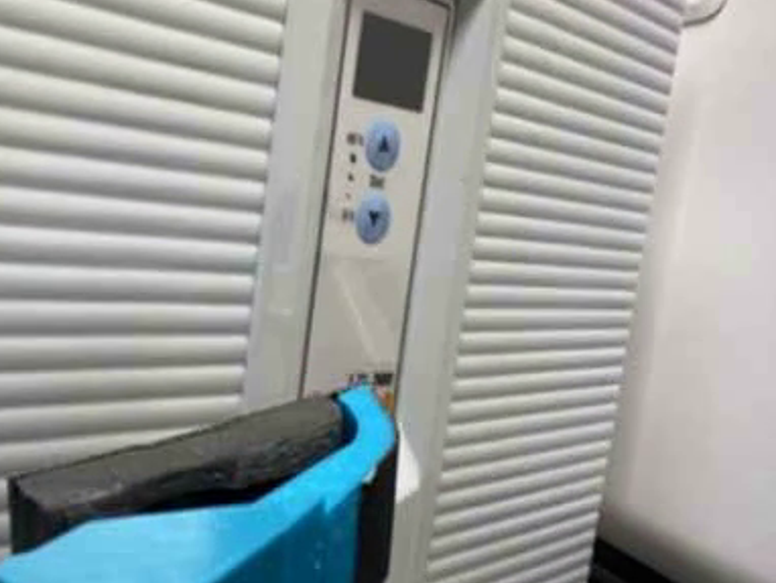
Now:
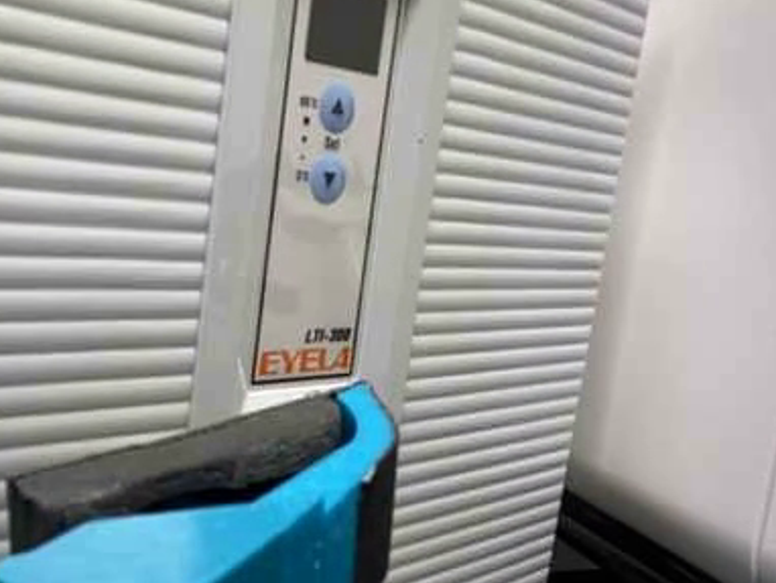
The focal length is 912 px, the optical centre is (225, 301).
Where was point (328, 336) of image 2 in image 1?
[371, 380]
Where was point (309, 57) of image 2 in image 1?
[357, 93]
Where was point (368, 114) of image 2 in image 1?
[413, 152]
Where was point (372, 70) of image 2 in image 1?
[417, 106]
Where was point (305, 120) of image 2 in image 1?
[352, 158]
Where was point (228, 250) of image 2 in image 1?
[274, 292]
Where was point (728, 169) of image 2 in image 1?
[758, 208]
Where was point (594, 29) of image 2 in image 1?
[629, 66]
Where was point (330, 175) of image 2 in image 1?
[374, 215]
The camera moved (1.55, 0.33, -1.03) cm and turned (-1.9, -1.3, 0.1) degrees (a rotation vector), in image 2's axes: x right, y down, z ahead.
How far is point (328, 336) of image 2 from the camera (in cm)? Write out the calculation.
Match in image 1: (371, 380)
Lens distortion: small
With the camera's turn undone = (371, 380) rotated by (1.9, 1.3, -0.1) degrees = (392, 350)
Shift in x = 392 - 328 = 64 px
Pixels from centre = 392 - 225 = 167 px
Depth = (focal length × move right - pixels from centre × move ahead) / shift = (912 × 1.55 - 167 × (-1.03)) / 64 = (1413.6 - (-172.01)) / 64 = 1585.61 / 64 = 24.8 cm
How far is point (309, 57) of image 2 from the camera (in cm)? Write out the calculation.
Match in image 1: (357, 93)
Lens distortion: small
With the camera's turn undone = (357, 93) rotated by (1.9, 1.3, -0.1) degrees = (379, 60)
Shift in x = 379 - 309 = 70 px
Pixels from centre = 379 - 225 = 154 px
Depth = (focal length × move right - pixels from centre × move ahead) / shift = (912 × 1.55 - 154 × (-1.03)) / 70 = (1413.6 - (-158.62)) / 70 = 1572.22 / 70 = 22.5 cm
